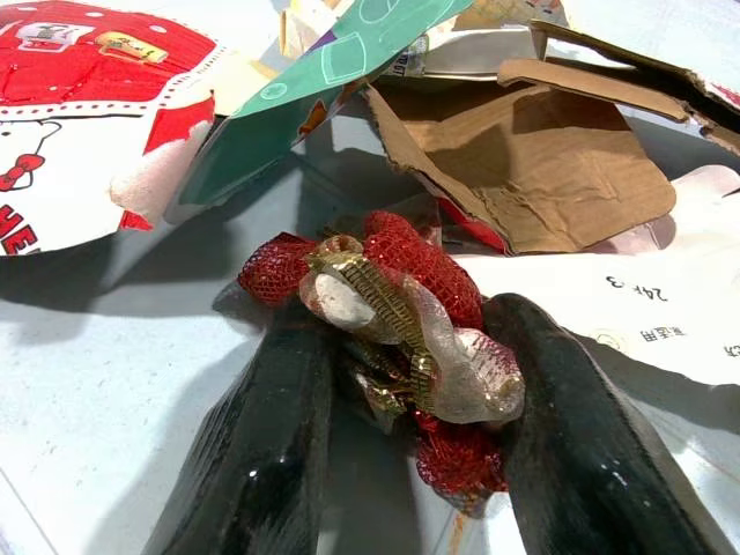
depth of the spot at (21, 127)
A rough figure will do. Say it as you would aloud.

ten centimetres

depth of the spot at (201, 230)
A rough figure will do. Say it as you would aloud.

twelve centimetres

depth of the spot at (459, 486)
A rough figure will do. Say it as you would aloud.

nine centimetres

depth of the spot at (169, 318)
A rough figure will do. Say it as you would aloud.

eleven centimetres

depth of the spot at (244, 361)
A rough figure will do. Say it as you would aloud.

ten centimetres

